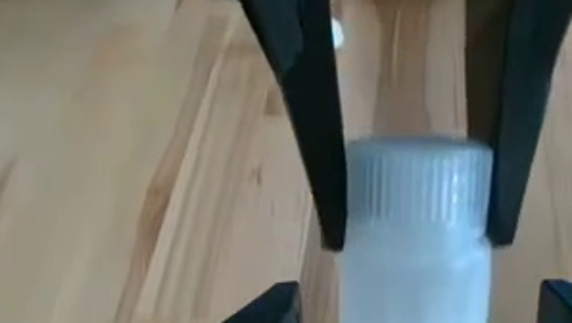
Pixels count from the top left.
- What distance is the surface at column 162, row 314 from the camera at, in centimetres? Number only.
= 35.0
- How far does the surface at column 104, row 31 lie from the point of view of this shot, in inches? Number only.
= 19.1
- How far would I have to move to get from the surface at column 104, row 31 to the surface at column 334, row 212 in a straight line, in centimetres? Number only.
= 40.5
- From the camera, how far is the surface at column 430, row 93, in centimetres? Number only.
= 44.2
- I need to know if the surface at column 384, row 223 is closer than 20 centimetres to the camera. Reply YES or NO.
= YES
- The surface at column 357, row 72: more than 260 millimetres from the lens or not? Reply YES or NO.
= YES
